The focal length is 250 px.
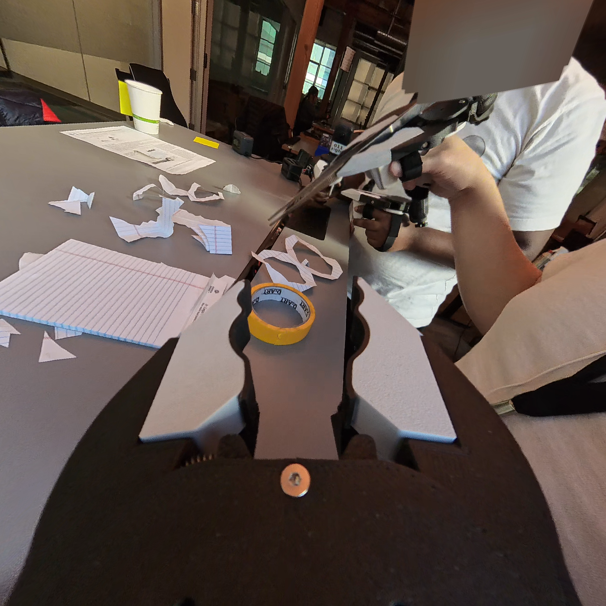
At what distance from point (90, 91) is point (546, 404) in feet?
11.069

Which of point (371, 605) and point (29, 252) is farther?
point (29, 252)

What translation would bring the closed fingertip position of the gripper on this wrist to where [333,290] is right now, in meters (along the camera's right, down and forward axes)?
(0.055, -0.008, 0.294)

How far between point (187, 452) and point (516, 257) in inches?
16.74

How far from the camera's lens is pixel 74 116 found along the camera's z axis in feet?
10.349

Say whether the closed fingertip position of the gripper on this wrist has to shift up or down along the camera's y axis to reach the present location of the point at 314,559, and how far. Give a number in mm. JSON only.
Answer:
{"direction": "down", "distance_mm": 55}

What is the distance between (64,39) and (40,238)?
108.95 inches

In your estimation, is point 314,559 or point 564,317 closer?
point 314,559

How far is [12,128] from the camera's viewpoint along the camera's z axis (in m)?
0.518

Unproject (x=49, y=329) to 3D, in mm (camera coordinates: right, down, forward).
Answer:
(-243, 26, 244)

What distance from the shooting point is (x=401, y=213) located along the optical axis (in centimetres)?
44.6

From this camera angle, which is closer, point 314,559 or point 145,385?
point 314,559

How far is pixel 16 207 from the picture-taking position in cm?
35.4

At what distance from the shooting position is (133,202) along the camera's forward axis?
17.94 inches

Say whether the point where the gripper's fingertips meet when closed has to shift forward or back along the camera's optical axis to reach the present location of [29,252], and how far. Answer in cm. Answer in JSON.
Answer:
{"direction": "forward", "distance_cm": 15.2}

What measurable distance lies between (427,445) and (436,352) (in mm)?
34

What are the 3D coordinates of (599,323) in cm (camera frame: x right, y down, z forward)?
(24.0, 1.6, 20.6)

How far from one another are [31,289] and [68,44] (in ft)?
9.496

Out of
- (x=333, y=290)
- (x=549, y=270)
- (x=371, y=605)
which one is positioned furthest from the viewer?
(x=333, y=290)

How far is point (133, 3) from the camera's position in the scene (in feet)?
7.383

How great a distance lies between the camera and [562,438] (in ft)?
0.642

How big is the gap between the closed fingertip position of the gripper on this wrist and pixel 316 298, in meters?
0.261

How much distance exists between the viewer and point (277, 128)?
9.858 ft

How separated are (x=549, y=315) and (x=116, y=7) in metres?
3.586

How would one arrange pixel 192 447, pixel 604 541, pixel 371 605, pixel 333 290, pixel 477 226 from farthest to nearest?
pixel 333 290 → pixel 477 226 → pixel 604 541 → pixel 192 447 → pixel 371 605

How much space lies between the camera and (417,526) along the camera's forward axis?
0.145ft

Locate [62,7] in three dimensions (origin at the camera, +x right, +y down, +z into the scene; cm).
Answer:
(-167.7, -206.0, 177.3)
